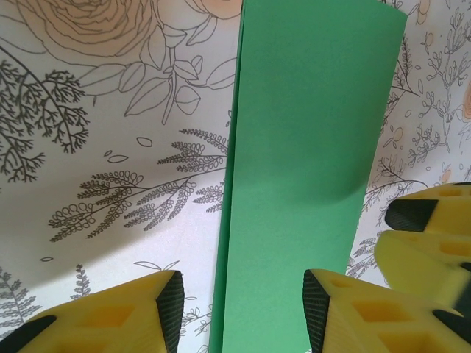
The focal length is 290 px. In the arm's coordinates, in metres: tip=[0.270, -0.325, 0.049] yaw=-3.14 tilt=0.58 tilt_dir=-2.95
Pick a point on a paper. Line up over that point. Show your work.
Paper: pixel (309, 147)
Going straight down, the gripper lands at: (198, 236)
Gap right in the image ~ 0.058 m
Gap up in the image ~ 0.030 m
Image right, in the arm's axes = (cos(yaw), sin(yaw)) = (cos(-3.14), sin(-3.14)) = (-1.000, -0.002)
Image up, in the arm's axes = (-sin(yaw), cos(yaw)) = (0.002, -1.000)
Move = gap right * image right + gap up * image up = 0.058 * (-1.000, -0.002) + 0.030 * (0.002, -1.000) = (-0.058, -0.030) m
Target = tip + move = (0.270, -0.325) + (-0.058, -0.030) = (0.212, -0.355) m
Length of the move = sqrt((-0.058)**2 + (-0.030)**2) = 0.065 m
Lined up before the move (within 0.02 m)? 0.065 >= 0.02, so no
